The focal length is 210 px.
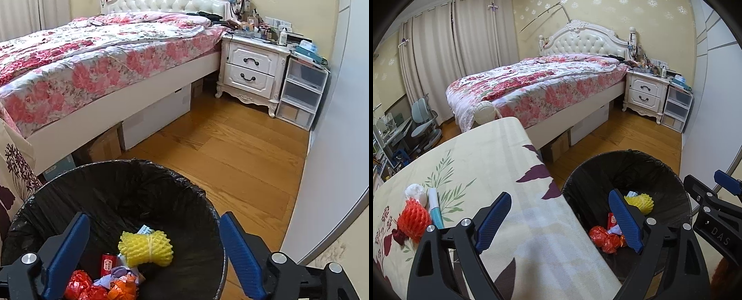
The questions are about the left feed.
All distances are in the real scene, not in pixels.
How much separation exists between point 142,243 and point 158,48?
975 millimetres

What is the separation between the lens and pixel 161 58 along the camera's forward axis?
1048mm

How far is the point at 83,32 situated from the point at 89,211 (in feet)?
4.066

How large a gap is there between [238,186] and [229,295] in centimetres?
54.6

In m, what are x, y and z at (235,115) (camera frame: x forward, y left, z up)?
(1.608, -0.400, 0.269)

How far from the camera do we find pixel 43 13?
202.1 cm

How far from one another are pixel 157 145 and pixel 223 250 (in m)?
1.085

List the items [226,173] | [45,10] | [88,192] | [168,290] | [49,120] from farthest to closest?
1. [45,10]
2. [226,173]
3. [49,120]
4. [88,192]
5. [168,290]

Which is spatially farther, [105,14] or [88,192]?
[105,14]

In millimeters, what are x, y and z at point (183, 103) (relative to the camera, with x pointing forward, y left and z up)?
(1482, 4, 325)

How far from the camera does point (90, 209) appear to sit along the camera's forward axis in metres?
0.300

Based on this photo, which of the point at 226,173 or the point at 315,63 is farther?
the point at 315,63

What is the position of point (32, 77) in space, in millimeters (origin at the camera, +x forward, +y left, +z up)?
(530, 480, 243)

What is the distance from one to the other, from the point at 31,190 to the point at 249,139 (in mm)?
1278

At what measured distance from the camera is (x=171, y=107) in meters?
1.371

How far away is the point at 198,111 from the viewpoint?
1.612m

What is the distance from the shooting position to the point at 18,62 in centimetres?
52.1

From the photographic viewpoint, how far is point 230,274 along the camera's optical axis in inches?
27.08

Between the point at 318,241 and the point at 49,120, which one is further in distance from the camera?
the point at 49,120

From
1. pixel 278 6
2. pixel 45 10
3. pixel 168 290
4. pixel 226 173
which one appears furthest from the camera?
pixel 45 10

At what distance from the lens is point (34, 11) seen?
6.184 feet

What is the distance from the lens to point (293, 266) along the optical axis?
0.067m

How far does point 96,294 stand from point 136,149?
103.3 cm
